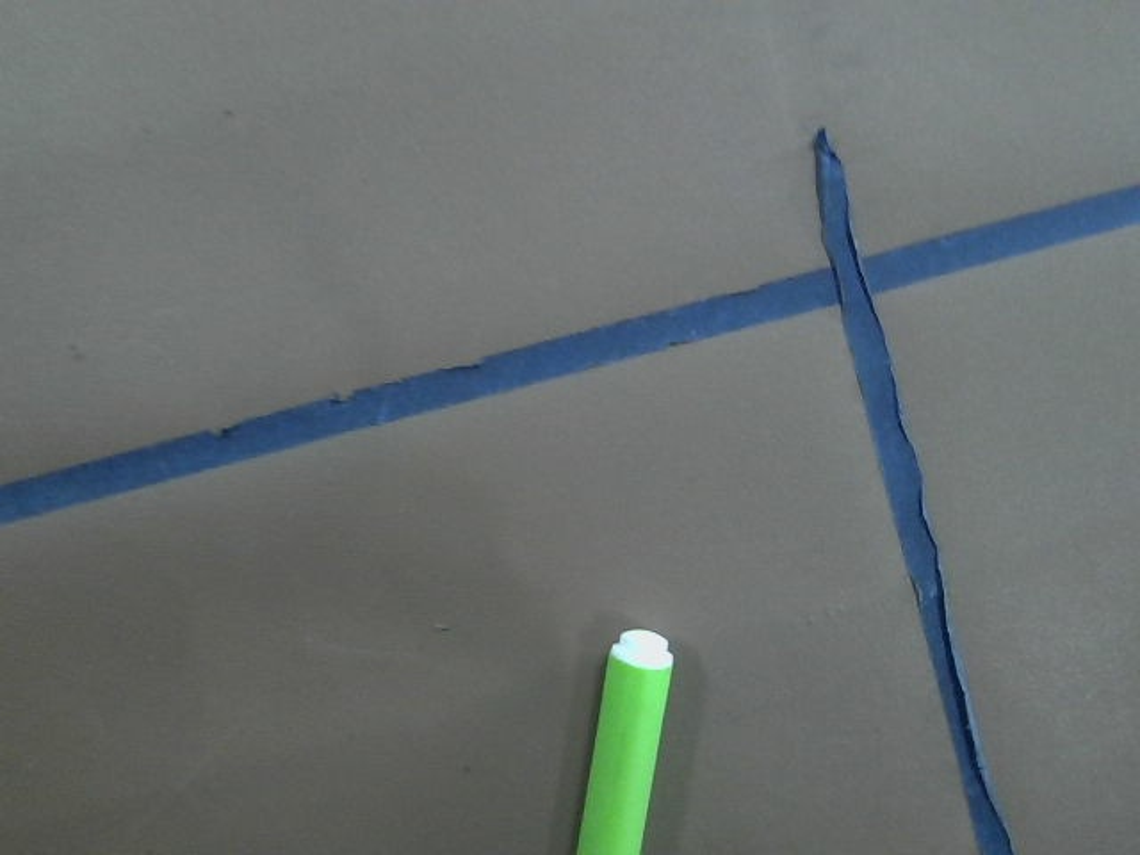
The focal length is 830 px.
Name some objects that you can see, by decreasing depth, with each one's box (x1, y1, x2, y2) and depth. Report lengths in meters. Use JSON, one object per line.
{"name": "blue tape strip", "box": [816, 130, 1014, 855], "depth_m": 0.216}
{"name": "blue tape strip", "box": [0, 187, 1140, 525], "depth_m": 0.214}
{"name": "green marker", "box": [577, 629, 673, 855], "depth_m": 0.206}

